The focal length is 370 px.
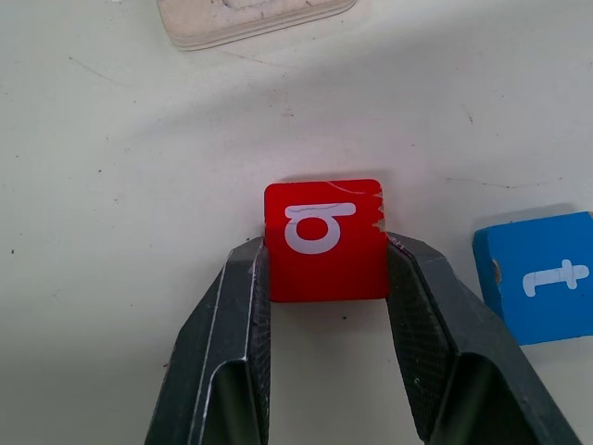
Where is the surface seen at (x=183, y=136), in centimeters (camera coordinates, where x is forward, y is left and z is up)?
(11.4, 3.4, 2.7)

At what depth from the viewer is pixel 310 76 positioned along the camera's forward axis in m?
0.12

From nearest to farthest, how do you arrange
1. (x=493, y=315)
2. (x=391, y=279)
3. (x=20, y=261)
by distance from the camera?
(x=493, y=315), (x=391, y=279), (x=20, y=261)

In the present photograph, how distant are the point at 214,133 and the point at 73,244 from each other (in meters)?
0.05

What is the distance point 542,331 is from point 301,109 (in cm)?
9.0

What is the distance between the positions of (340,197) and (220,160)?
0.04m

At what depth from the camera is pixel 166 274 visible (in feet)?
0.35

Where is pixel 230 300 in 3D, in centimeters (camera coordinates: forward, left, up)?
(6.9, 1.2, -1.5)

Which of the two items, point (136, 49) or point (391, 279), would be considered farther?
point (136, 49)

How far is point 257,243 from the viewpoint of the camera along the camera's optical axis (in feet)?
0.30

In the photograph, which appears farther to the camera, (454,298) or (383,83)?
(383,83)

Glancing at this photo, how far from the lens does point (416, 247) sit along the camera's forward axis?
8.3 centimetres

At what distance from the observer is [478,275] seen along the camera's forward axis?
103mm

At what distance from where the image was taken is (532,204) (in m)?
0.11

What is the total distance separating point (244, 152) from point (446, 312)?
7.5 cm

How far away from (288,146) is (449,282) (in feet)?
0.21

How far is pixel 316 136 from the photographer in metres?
0.11

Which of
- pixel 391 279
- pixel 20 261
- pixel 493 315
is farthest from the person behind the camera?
pixel 20 261

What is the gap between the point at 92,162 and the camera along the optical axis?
114mm

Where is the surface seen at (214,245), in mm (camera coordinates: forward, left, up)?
(109, 23, -7)

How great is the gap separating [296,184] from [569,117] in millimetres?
87

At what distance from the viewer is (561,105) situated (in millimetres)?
112

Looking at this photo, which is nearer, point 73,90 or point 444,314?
point 444,314
